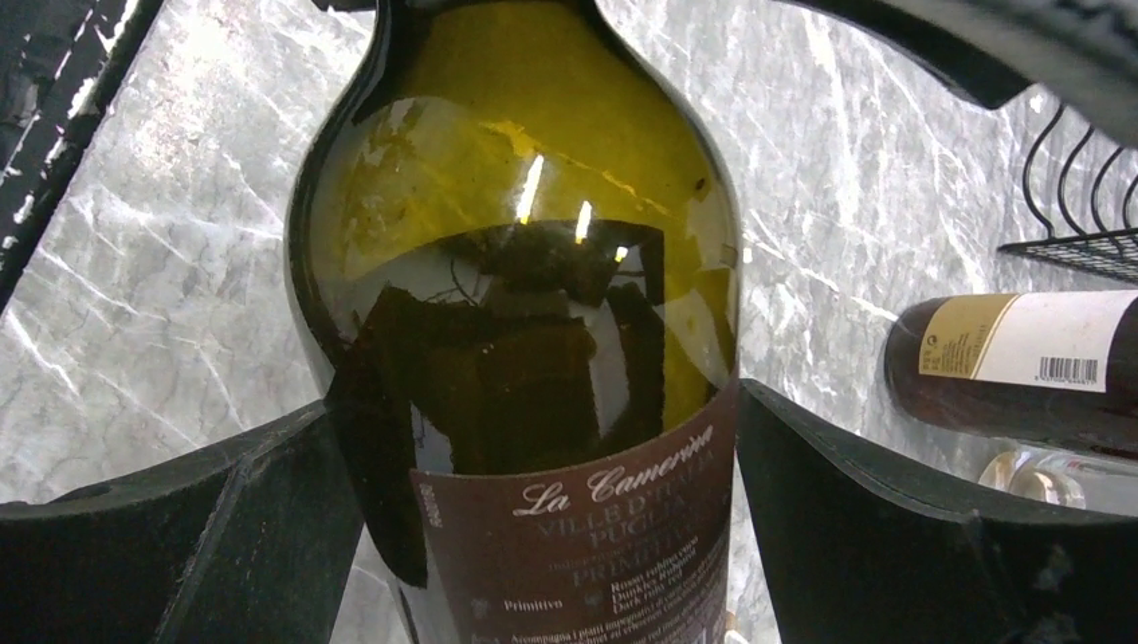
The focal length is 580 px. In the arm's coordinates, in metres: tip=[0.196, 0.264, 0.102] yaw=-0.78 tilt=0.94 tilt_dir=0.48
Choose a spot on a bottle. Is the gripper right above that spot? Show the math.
Bottle: pixel (1009, 365)
Going straight down, the gripper lands at: (557, 392)
Error right in the picture ≈ 0.229 m
Error up in the picture ≈ -0.001 m
Picture right, in the arm's axes = (cos(yaw), sin(yaw)) = (cos(-0.78), sin(-0.78)) = (0.711, -0.703)
Picture up, in the arm's axes = (-sin(yaw), cos(yaw)) = (0.703, 0.711)
Move = error right × picture right + error up × picture up = 0.229 × (0.711, -0.703) + (-0.001) × (0.703, 0.711) = (0.162, -0.162) m
New position = tip + move = (0.196, 0.264) + (0.162, -0.162) = (0.358, 0.102) m
Distance to move = √(0.162² + (-0.162)²) = 0.229 m
Lined up (within 0.02 m)? 0.229 ≥ 0.02, so no
